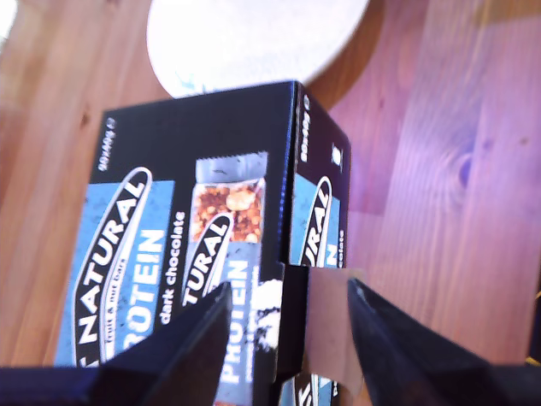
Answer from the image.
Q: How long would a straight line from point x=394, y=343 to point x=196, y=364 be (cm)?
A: 4.8
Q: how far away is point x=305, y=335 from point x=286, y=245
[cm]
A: 4.8
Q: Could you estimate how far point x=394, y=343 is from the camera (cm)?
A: 8.9
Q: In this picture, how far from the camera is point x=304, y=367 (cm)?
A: 18.6
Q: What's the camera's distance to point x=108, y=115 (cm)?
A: 25.3
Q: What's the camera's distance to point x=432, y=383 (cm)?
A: 7.2
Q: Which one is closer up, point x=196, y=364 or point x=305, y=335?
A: point x=196, y=364
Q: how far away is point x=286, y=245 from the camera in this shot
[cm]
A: 17.7
